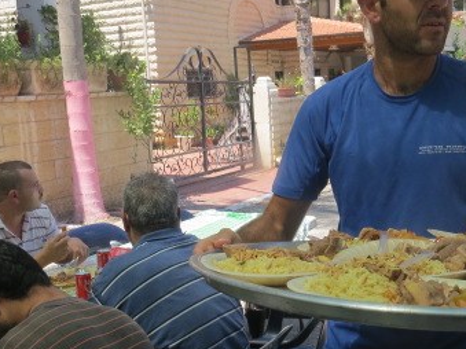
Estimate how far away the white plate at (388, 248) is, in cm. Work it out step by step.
Opposite edges: (333, 258), (432, 241)
Actual size ≈ 25.8 cm
Size in pixels = sqrt((432 - 333)^2 + (258 - 241)^2) = 100 px
Focal length ≈ 680 px
Depth = focal length * actual size / size in pixels = 680 * 25.8 / 100 = 175.4 cm
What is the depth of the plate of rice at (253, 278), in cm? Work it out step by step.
Opposite edges: (200, 257), (308, 275)
Actual size ≈ 27.1 cm
Size in pixels = sqrt((308 - 200)^2 + (275 - 257)^2) = 109 px
Depth = focal length * actual size / size in pixels = 680 * 27.1 / 109 = 169.1 cm
